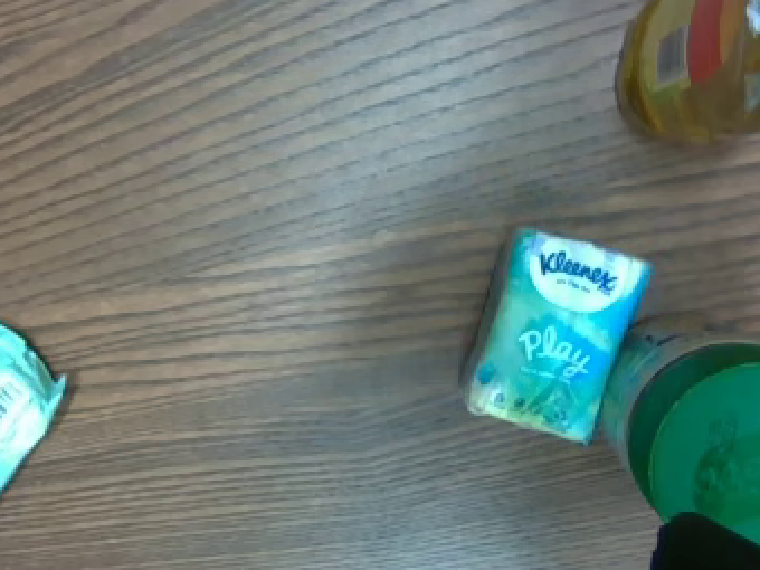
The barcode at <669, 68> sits 204 mm from the gripper's fingertips.
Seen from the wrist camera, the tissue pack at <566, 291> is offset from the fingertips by 93 mm to the right.
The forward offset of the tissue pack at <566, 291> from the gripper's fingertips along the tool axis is 169 mm.
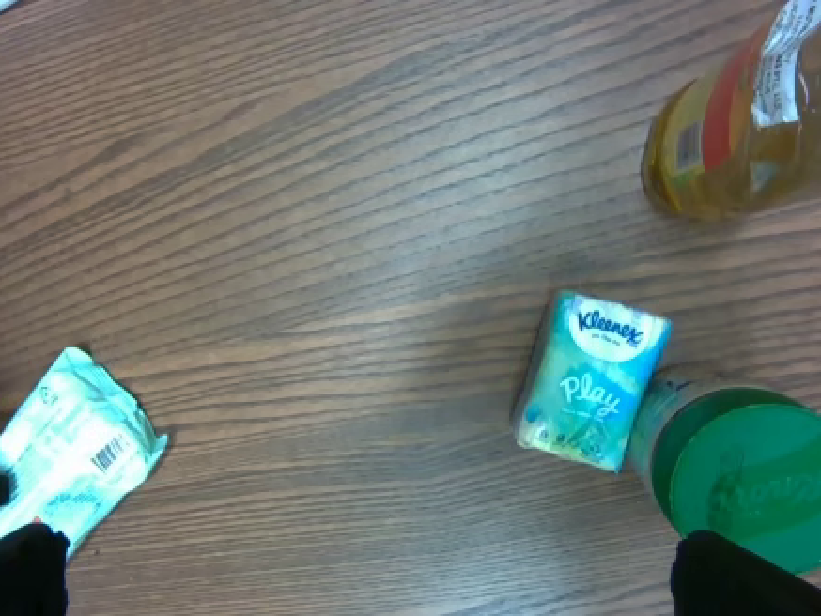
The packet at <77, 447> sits 293 mm from the gripper's fingertips.
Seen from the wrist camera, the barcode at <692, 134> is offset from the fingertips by 111 mm to the right.
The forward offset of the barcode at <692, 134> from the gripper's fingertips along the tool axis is 160 mm.
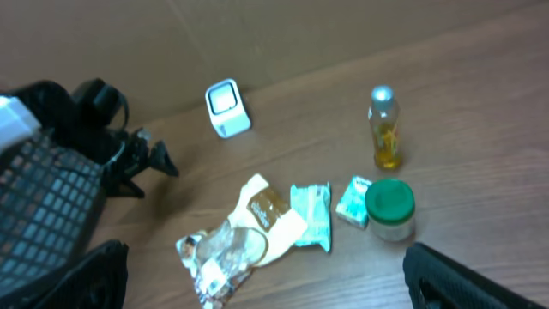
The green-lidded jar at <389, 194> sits 340 mm from the gripper's fingertips.
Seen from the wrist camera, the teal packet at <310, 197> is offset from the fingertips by 67 mm to the right.
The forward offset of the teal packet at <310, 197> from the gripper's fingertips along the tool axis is 356 mm.
